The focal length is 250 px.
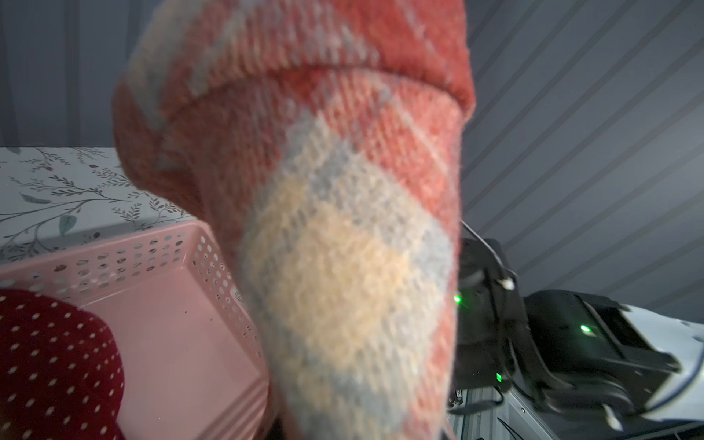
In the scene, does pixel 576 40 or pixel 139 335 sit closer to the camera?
pixel 139 335

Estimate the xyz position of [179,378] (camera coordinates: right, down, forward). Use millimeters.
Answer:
(-193, 168, 277)

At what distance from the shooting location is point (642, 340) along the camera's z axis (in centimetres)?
18.1

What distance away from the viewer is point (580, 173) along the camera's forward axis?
0.44 m

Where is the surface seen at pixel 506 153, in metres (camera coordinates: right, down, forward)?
(0.309, -0.124, 0.491)

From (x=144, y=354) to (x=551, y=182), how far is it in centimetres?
67.0

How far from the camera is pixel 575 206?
1.493 ft

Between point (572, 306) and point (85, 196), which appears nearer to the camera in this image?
point (572, 306)

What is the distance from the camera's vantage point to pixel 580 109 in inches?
16.50

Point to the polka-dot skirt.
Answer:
[50,362]

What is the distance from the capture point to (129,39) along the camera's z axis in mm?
351

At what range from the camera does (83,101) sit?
0.36 m

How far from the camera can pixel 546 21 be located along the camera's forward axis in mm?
410

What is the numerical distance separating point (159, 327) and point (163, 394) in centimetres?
7.0

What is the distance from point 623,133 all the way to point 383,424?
0.58 m

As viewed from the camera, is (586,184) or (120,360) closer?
(120,360)

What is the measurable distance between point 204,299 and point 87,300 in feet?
0.38

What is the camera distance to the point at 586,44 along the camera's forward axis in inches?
15.54
